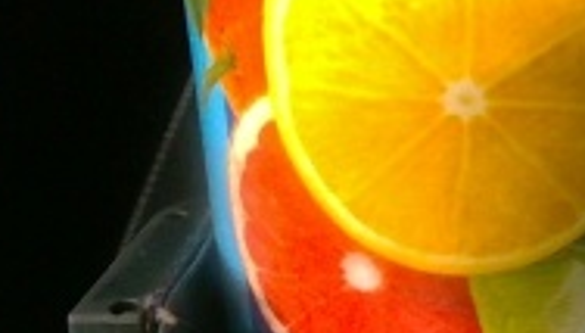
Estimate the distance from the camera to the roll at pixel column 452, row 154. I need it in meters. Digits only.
0.057
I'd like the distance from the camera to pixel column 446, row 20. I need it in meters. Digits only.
0.053
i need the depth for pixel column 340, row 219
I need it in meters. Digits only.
0.063
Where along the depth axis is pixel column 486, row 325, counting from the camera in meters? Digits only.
0.064
